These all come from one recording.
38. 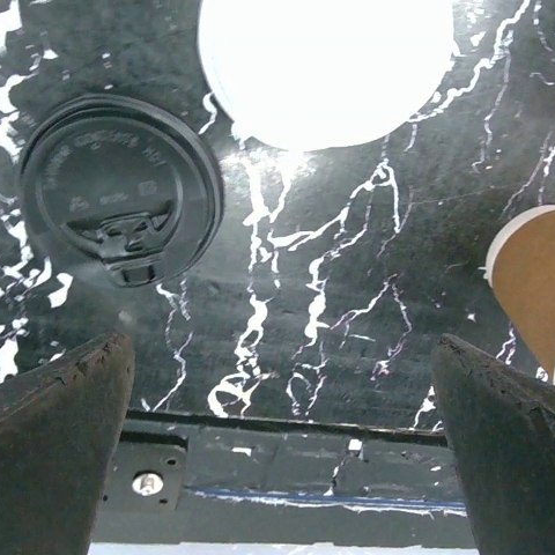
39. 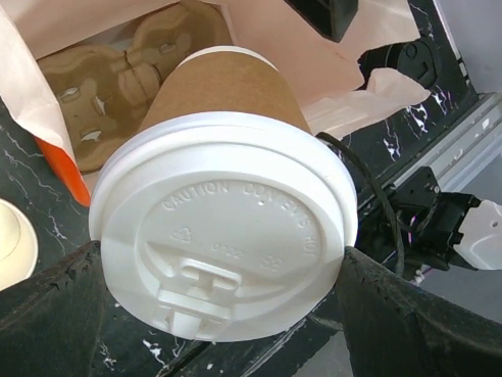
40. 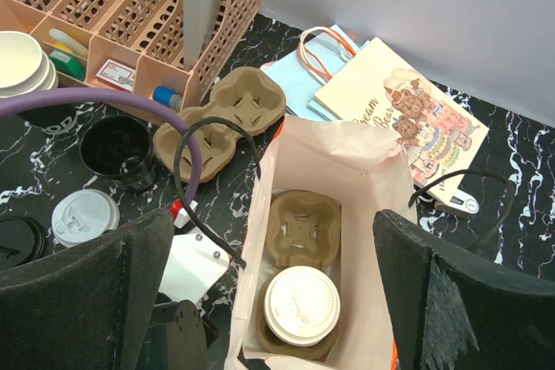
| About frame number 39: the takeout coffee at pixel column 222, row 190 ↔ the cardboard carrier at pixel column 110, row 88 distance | 0.338 m |
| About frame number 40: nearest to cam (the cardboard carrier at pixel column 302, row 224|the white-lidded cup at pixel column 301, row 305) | The white-lidded cup |
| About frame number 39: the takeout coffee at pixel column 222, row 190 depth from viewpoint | 0.122 m |
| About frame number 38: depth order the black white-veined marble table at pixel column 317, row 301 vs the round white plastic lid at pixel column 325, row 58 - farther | The black white-veined marble table |
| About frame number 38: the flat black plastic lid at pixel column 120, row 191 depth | 0.216 m |
